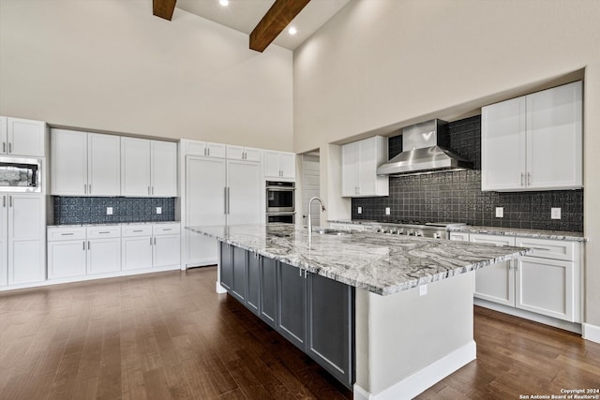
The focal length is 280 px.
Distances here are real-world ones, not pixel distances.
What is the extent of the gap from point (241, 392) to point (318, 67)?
18.5 feet

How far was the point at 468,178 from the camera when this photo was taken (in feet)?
12.3

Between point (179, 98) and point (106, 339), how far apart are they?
4.13 metres

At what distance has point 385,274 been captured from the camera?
1.20 metres

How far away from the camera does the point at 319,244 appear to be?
2.09 m

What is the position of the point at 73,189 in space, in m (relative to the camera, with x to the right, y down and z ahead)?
(-3.47, -0.16, 4.27)

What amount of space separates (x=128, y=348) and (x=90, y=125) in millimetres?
3673

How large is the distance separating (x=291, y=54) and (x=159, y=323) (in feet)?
20.0

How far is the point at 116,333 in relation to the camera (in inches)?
97.5

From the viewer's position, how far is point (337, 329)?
158 cm

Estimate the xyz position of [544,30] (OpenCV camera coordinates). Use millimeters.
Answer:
(2278, -1583, 2596)

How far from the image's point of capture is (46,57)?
4.04m

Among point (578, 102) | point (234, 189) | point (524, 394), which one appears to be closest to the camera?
point (524, 394)

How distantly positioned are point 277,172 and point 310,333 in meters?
4.55

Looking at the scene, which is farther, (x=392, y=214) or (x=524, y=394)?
(x=392, y=214)

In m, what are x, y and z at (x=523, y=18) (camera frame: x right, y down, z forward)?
(2.19, -1.78, 2.72)

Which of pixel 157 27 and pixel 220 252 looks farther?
pixel 157 27

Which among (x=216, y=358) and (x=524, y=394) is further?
(x=216, y=358)

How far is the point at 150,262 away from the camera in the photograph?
185 inches

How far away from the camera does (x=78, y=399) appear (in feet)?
5.30

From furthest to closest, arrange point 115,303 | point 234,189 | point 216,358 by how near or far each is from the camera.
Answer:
1. point 234,189
2. point 115,303
3. point 216,358

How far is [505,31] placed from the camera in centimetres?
286

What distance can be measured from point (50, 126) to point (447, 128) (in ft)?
19.2
